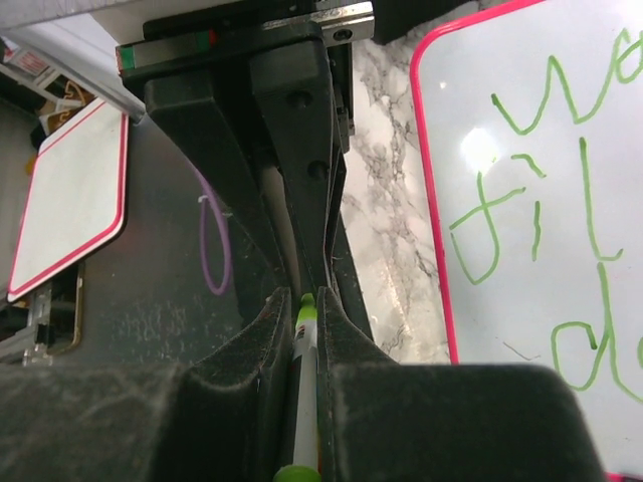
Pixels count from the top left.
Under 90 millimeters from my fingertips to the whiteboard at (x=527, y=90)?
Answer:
No.
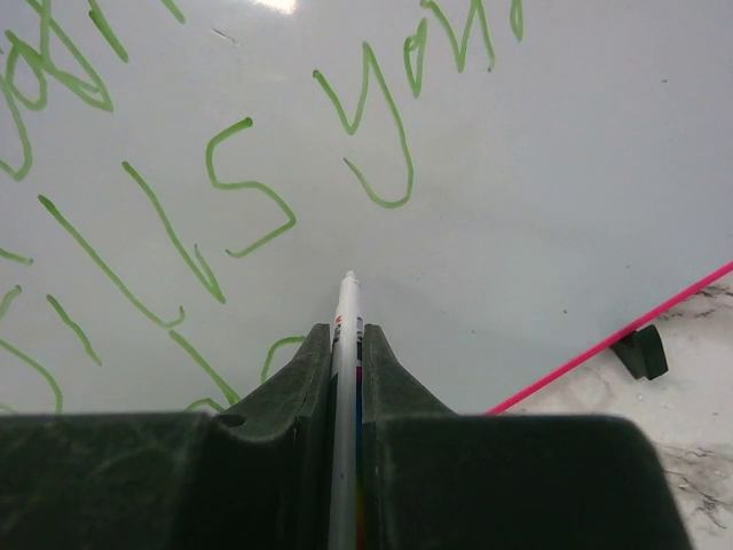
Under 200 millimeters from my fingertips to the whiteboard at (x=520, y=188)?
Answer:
Yes.
